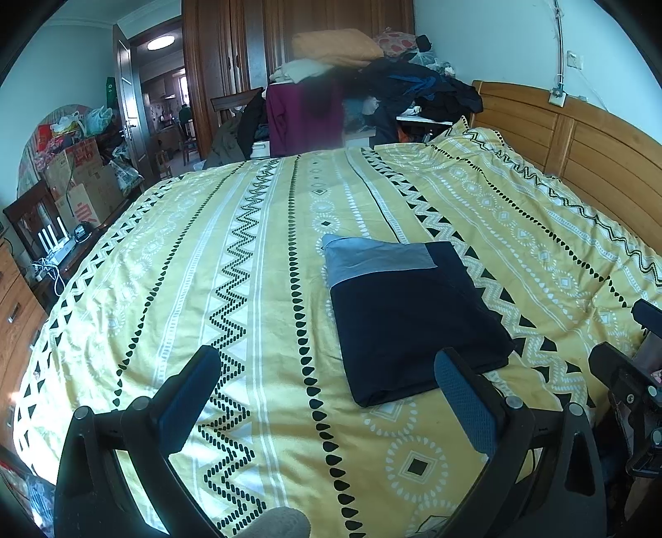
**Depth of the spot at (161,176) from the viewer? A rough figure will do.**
241 cm.

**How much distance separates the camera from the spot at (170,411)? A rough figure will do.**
6 cm.

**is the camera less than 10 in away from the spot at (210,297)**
No.

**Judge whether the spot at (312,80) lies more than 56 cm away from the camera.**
Yes.

